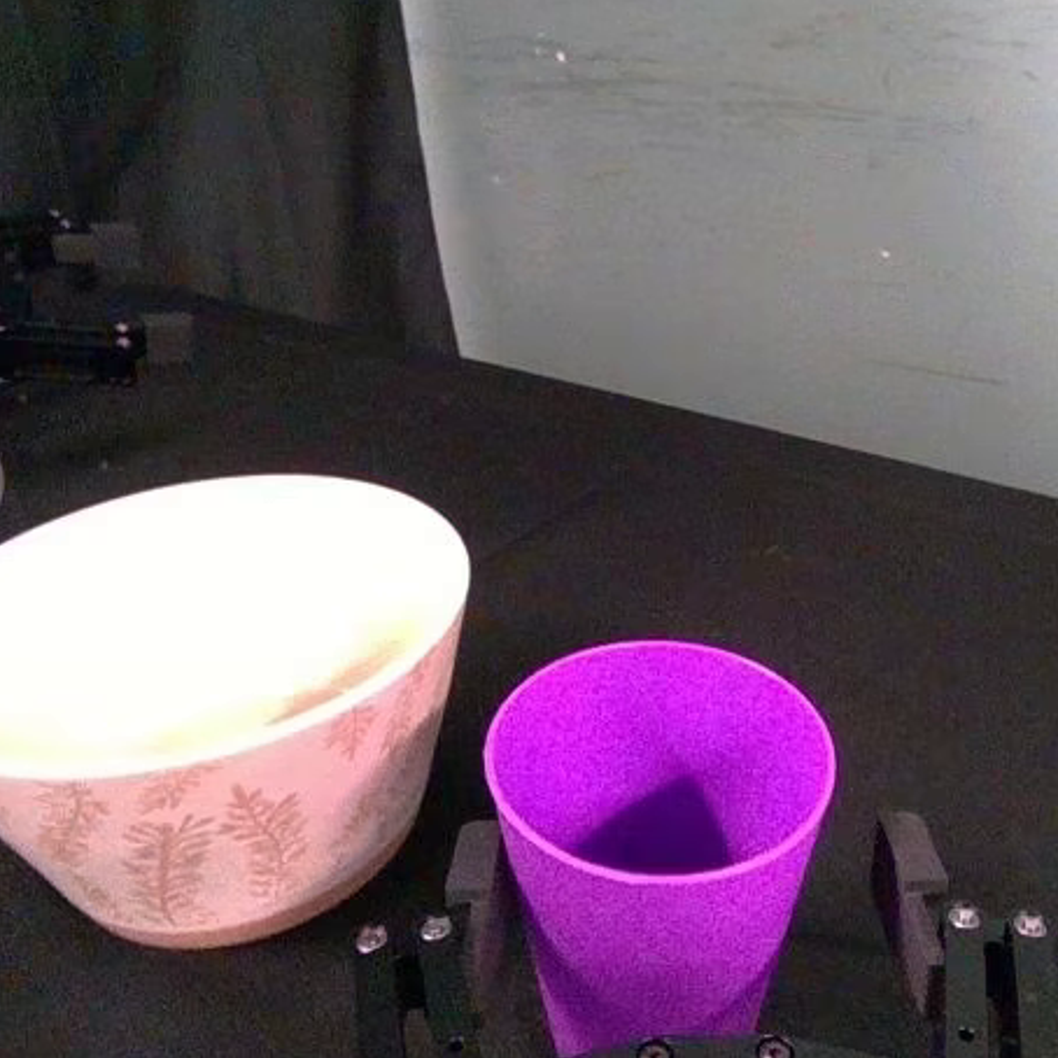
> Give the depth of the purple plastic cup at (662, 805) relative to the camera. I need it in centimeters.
About 20.1 centimeters.
